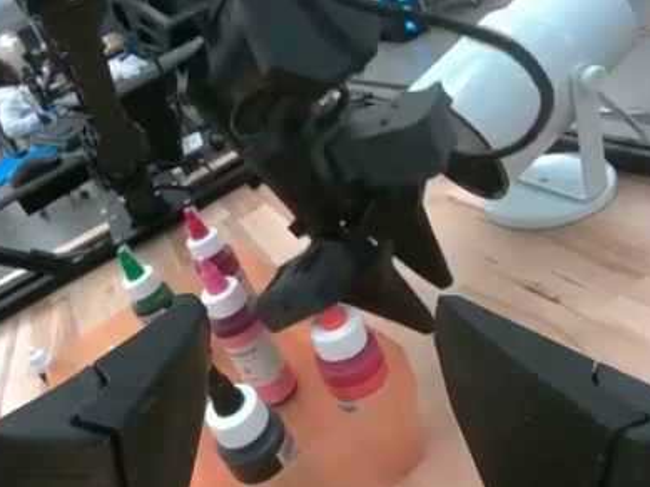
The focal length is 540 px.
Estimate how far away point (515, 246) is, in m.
0.42
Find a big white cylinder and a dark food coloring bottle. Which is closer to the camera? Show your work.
Big white cylinder: pixel (568, 17), depth: about 37.1 cm
Dark food coloring bottle: pixel (258, 447), depth: about 24.8 cm
Depths: 24.8 < 37.1
Closer to the camera: dark food coloring bottle
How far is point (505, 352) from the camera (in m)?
0.08
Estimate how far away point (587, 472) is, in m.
0.06
